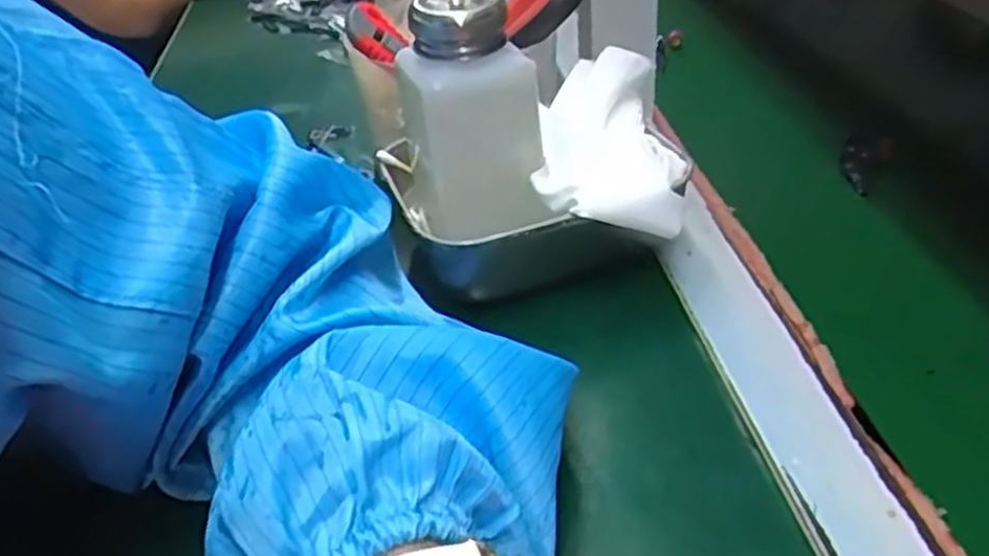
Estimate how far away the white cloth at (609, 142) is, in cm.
38.0
